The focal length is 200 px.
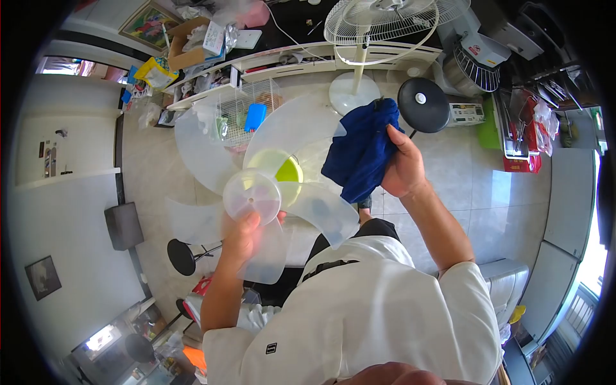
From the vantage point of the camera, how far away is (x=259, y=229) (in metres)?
0.341

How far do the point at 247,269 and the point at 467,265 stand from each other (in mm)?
424

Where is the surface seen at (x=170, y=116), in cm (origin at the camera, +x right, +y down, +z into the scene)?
(-107.8, -64.0, 112.8)

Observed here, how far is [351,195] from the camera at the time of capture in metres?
0.354

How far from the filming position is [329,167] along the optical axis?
368 millimetres

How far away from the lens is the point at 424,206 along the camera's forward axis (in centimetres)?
30.9

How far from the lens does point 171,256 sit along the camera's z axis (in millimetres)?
1179

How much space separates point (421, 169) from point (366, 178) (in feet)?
0.302

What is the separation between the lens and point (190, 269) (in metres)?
1.165

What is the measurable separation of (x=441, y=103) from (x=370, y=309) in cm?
107.0

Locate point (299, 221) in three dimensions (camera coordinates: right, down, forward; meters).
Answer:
(-0.091, 0.168, 1.525)

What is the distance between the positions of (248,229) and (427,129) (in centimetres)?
93.6

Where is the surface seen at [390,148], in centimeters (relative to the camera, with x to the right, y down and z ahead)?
(12.4, -8.0, 28.2)

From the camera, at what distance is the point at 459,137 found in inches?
47.14

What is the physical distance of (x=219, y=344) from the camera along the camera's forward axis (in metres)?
0.268

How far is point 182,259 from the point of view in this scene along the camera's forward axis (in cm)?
115.3

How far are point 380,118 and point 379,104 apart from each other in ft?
0.096

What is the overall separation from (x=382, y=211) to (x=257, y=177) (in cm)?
121.8
